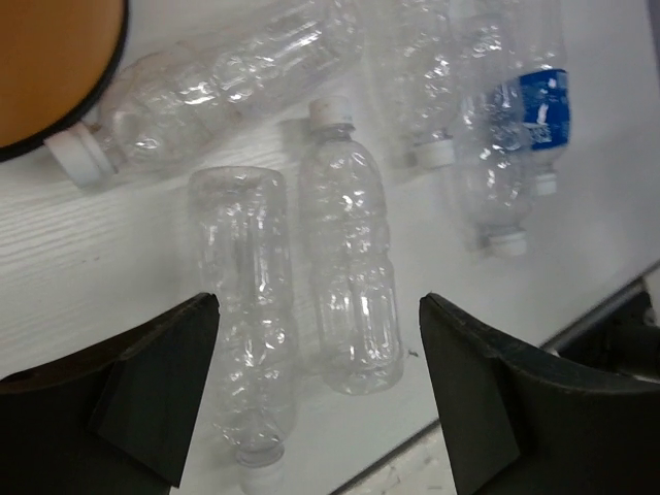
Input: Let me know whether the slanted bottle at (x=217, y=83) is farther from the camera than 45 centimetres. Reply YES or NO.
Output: NO
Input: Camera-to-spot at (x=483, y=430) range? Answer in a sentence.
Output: Relative to the camera, the spot at (x=483, y=430) sits at a depth of 8.4 centimetres.
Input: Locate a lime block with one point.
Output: I don't see any lime block in this image.
